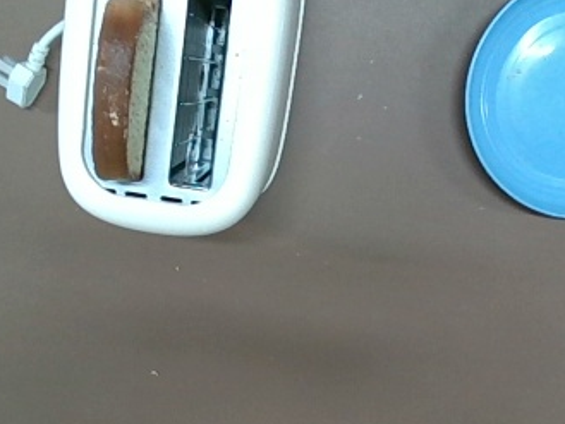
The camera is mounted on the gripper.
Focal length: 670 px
Please estimate how far the spot at pixel (203, 313) lies from the spot at pixel (289, 376). Report lengths in cm. Digits only. 9.6
Work out how far the spot at pixel (380, 64) is from the spot at pixel (260, 321). Report lengths in cm. Digits only. 24.4
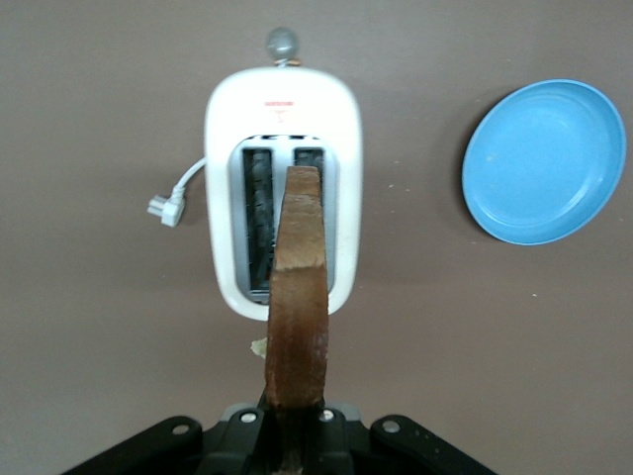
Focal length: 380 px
Please estimate how far the spot at pixel (255, 78) lies from the spot at pixel (326, 103). Report lengths in cm. Digits only. 5.7
Work out how far the spot at pixel (360, 340) is from the spot at pixel (473, 184). Report lengths in cm. Digits only. 26.5
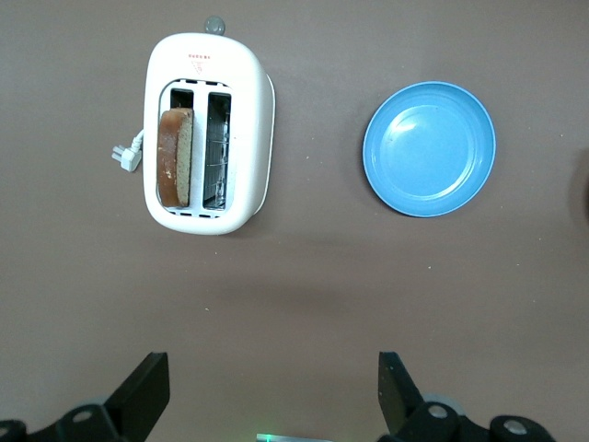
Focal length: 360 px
Please estimate how far the spot at pixel (385, 40) lies from the spot at pixel (264, 97). Report lengths in cm. Digits only. 22.7
Work out how far the spot at pixel (141, 135) is from the spot at pixel (457, 49). Report lengths in cm. Digits only. 48.8
